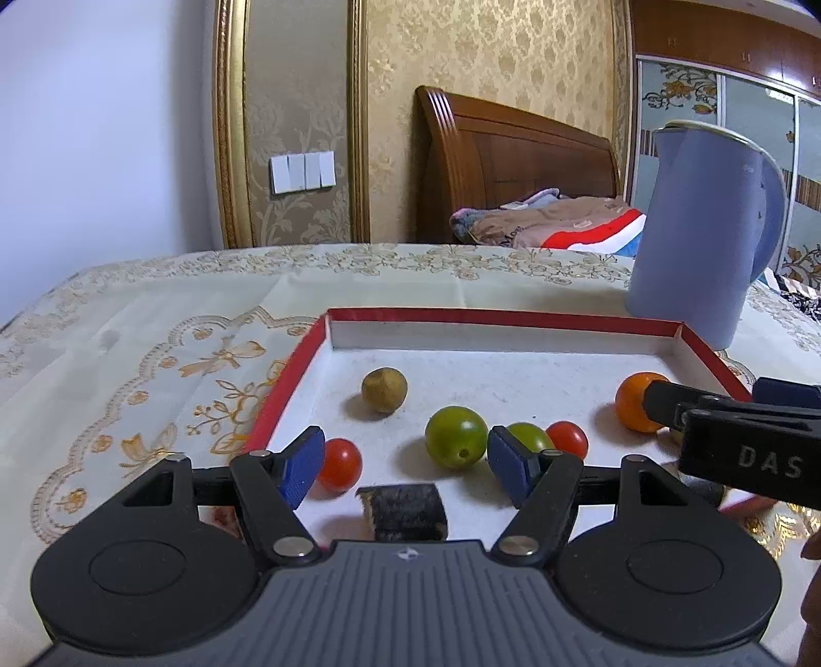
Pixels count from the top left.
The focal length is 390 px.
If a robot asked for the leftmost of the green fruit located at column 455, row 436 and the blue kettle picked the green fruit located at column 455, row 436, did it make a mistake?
No.
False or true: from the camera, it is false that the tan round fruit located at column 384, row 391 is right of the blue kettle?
True.
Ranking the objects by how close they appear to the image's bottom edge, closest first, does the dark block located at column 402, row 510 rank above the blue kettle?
Yes.
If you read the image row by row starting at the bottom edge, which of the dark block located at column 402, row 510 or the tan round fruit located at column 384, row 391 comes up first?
The dark block.
